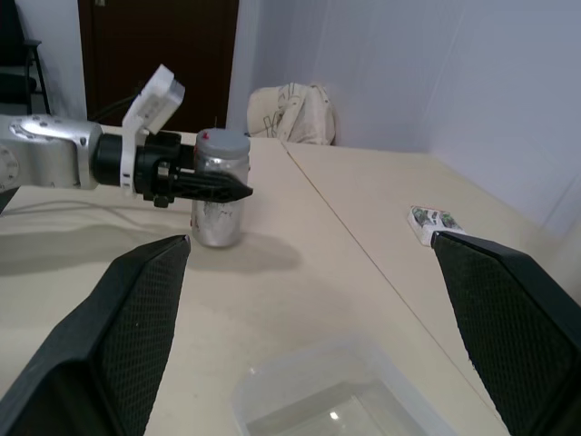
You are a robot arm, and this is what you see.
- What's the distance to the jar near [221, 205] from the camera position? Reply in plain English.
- The range from the camera to the jar near [221, 205] is 36.3 centimetres.
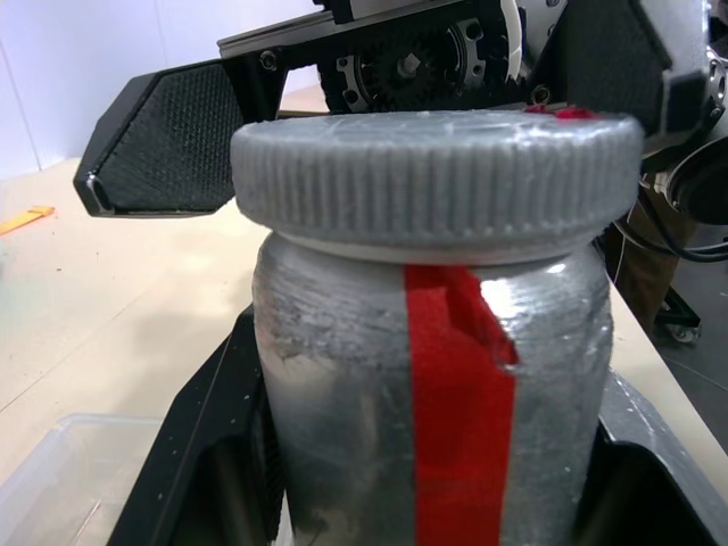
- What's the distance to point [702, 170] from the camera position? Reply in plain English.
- The range from the camera to point [702, 170] is 24.4 centimetres.
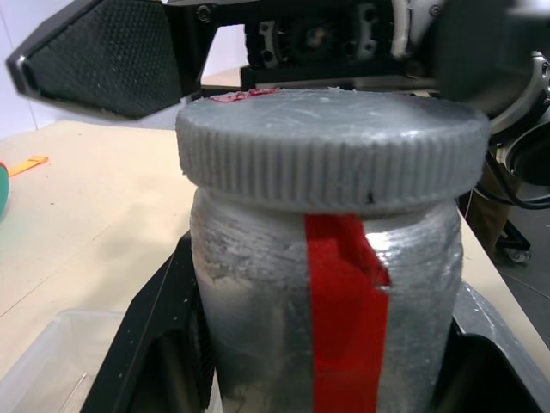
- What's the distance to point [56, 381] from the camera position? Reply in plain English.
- The range from the camera to point [56, 381] is 21.5 centimetres.
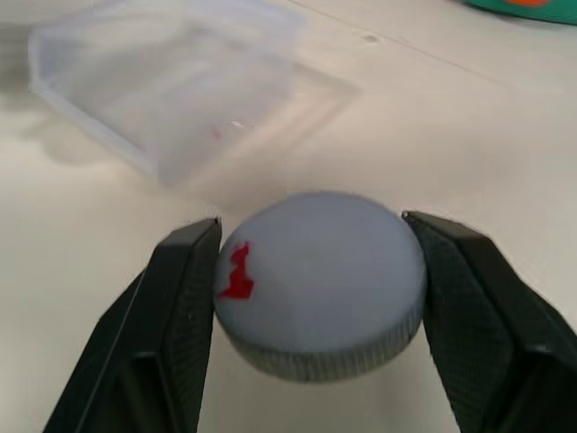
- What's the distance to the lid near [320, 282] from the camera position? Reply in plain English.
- The range from the camera to the lid near [320, 282] is 8.0 centimetres.
